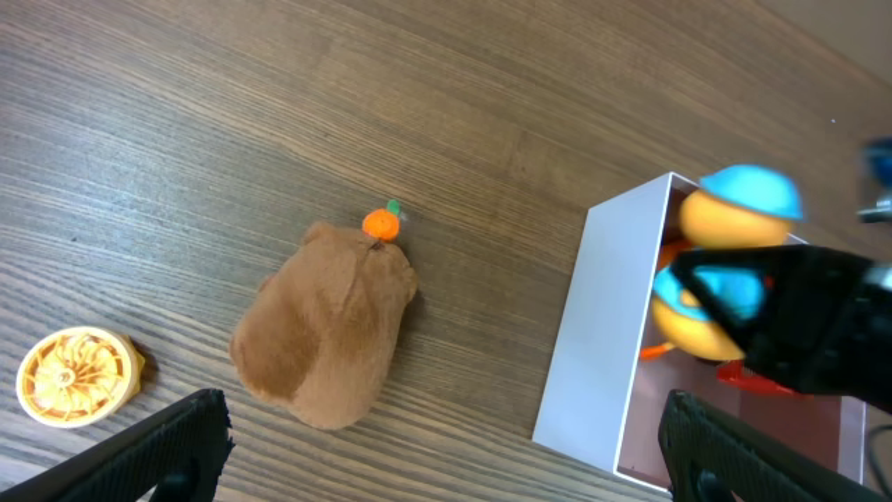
distance camera to the brown plush (metres) = 0.217
the brown plush horizontal side vs hand = left
